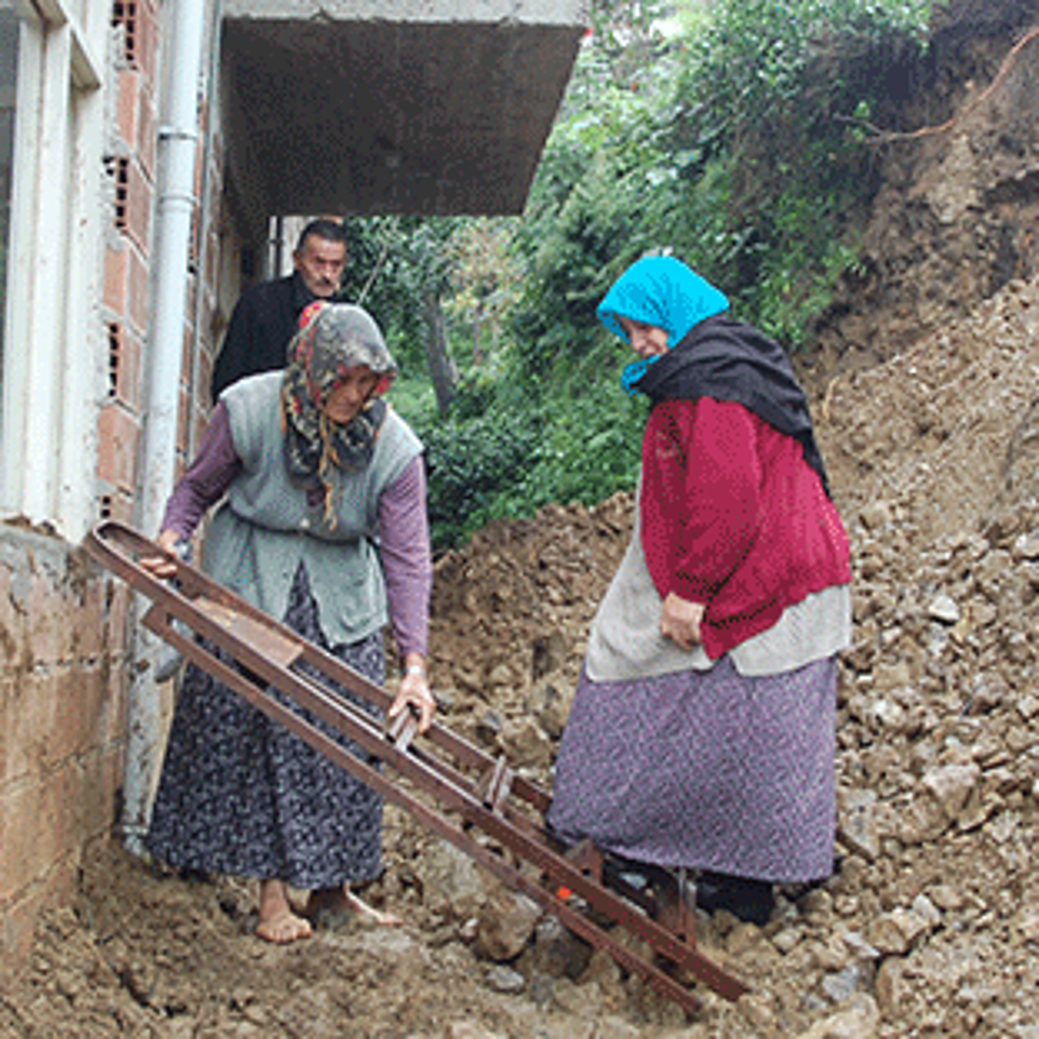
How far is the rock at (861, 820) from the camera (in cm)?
415.2
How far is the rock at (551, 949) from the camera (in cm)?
389.3
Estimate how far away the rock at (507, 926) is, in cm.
390.6
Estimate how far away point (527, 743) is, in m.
5.379
